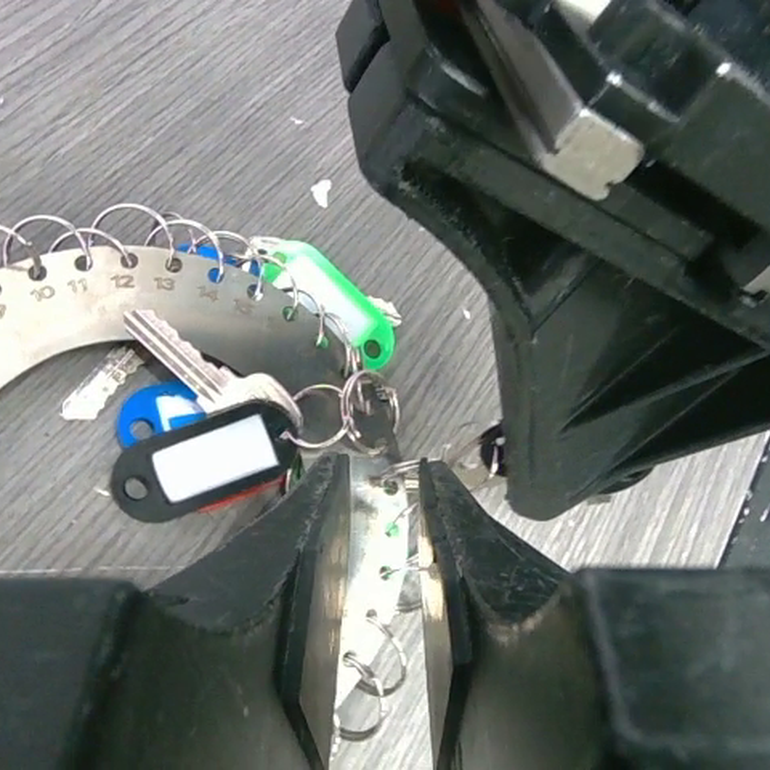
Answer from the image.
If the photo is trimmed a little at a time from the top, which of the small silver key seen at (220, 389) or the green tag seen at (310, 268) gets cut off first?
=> the green tag
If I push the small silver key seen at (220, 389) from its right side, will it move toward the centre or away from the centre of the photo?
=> away from the centre
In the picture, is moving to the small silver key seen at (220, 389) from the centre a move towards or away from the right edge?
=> away from
